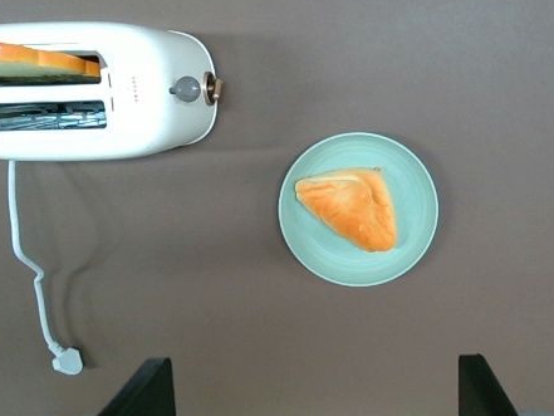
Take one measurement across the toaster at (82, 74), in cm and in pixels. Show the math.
Physical size ≈ 12.8 cm
Endpoints: (82, 21), (82, 160)
Size in the image = 160 − 21 = 139 px
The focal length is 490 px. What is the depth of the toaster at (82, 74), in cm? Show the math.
Depth = focal length × physical size / size in the image = 490 × 12.8 / 139 = 45.1 cm
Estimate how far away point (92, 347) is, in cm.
67.9
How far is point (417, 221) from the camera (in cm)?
61.6
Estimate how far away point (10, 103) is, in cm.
46.7
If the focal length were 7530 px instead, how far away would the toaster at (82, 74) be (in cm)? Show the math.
Depth = focal length × physical size / size in the image = 7530 × 12.8 / 139 = 693.4 cm
